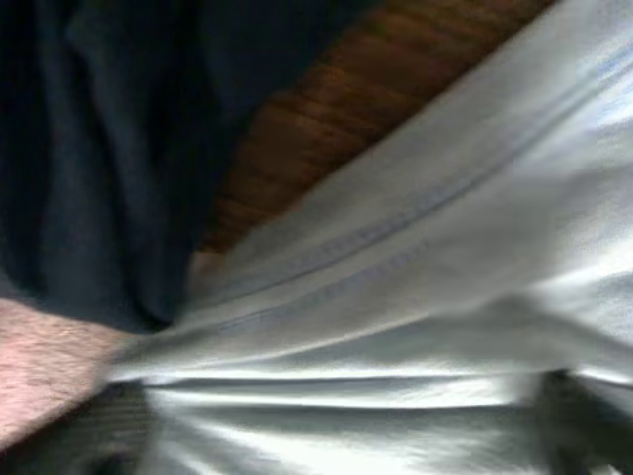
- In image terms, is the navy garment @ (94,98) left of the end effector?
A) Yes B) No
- A) Yes
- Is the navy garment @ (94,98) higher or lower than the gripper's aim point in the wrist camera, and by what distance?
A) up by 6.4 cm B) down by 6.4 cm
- A) up by 6.4 cm
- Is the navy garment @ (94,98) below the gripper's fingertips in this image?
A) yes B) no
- B) no
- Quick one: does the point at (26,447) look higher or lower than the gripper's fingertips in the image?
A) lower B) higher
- A) lower
